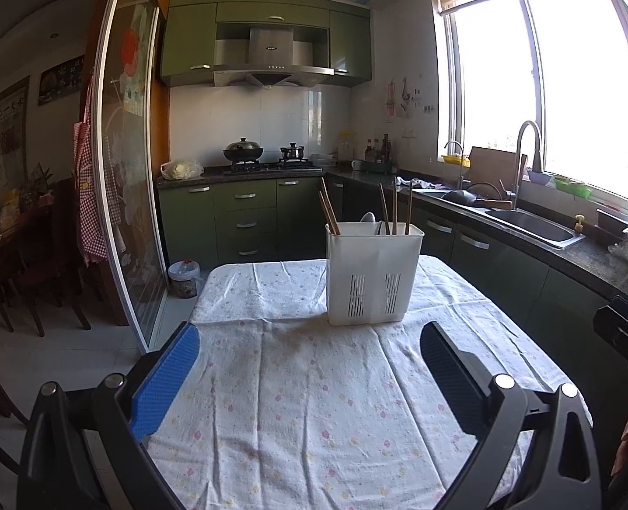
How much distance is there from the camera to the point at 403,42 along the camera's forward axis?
4.979 feet

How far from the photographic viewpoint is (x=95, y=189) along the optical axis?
778 millimetres

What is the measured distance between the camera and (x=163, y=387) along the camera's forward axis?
0.245ft

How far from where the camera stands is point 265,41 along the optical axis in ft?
5.331

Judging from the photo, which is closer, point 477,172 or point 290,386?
point 290,386

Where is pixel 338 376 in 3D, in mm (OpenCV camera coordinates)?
(32, 160, 328)

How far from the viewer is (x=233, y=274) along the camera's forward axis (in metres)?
0.589

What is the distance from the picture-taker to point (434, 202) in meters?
0.986

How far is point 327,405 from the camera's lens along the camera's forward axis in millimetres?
284

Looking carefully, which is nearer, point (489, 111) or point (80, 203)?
point (80, 203)

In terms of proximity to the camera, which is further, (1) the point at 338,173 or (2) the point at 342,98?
(2) the point at 342,98

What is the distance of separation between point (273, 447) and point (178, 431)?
0.111m

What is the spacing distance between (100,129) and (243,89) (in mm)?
1626

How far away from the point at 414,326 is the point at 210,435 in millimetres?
347

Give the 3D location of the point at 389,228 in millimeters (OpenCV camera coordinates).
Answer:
(124, -43, 429)

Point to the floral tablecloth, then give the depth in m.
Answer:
(312, 401), 0.288 m

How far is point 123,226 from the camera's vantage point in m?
1.057

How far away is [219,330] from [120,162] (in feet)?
3.807
